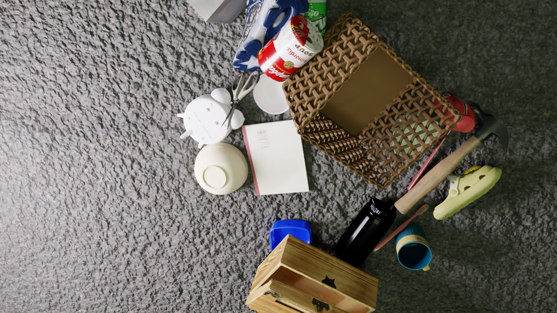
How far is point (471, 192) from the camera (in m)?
0.95
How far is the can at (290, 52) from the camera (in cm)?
83.4
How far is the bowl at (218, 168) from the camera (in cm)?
107.8
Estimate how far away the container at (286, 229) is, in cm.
111.9
